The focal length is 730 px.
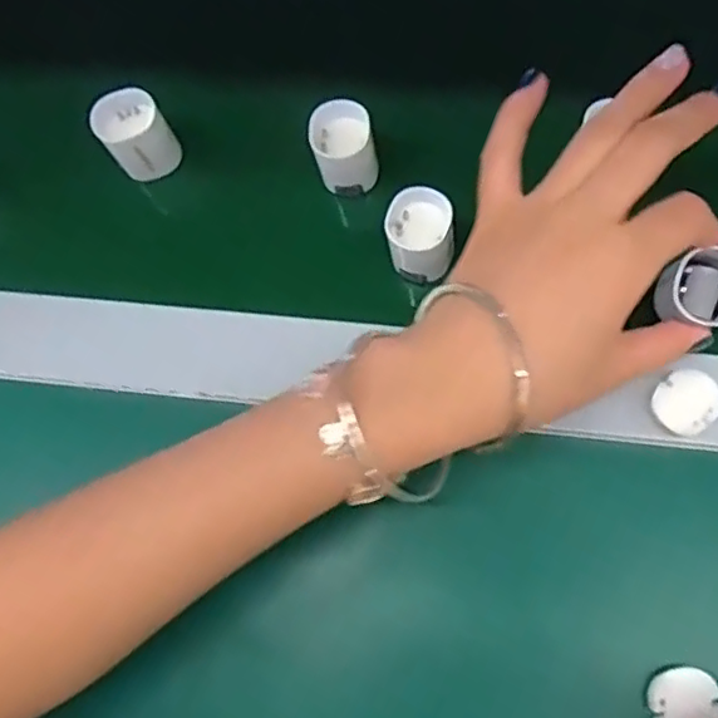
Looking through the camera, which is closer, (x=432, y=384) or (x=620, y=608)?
(x=432, y=384)

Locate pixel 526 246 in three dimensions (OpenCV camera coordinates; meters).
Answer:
(0.058, -0.038, 0.246)

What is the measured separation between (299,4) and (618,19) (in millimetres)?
335

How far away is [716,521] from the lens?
292 mm

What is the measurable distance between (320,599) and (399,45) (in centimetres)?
51.3

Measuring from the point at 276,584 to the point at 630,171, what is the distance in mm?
215

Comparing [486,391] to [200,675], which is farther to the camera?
[200,675]

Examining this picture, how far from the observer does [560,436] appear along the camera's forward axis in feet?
1.008

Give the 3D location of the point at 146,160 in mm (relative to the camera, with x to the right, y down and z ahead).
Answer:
(-103, -98, 368)

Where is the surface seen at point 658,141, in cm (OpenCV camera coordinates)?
(10.4, -7.5, 24.4)

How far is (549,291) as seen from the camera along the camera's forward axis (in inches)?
9.47

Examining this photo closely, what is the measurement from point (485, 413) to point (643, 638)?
133 millimetres

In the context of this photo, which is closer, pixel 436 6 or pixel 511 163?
pixel 511 163

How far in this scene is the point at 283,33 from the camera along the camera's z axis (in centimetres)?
57.0

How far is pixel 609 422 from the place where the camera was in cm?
30.3

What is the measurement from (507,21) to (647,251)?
547mm

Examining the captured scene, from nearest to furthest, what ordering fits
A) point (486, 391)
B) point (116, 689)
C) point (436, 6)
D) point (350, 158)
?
1. point (486, 391)
2. point (116, 689)
3. point (350, 158)
4. point (436, 6)

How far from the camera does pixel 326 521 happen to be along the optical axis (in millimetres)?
310

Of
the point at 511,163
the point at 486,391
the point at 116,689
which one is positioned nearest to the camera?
the point at 486,391

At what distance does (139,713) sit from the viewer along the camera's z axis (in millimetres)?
303

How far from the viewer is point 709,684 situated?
0.262 meters

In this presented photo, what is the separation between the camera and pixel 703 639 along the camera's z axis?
28.5 centimetres

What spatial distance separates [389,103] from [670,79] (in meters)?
0.452
